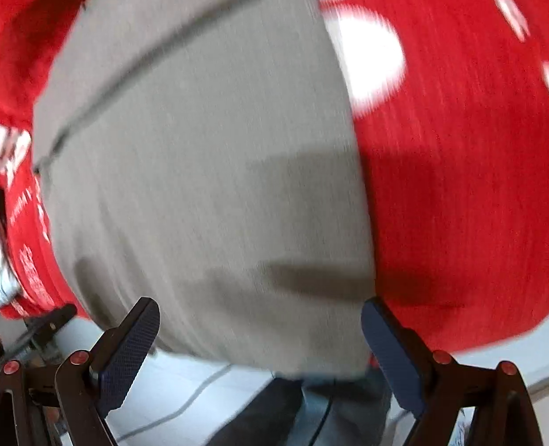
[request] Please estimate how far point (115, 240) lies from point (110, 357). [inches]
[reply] ~5.8 in
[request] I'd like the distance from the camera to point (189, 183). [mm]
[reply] ~147 mm
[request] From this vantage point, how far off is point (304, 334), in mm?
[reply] ~151 mm
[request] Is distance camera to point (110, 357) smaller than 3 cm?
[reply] no
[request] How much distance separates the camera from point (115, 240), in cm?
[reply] ~19.0 cm
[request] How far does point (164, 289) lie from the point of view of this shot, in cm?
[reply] ~18.0 cm
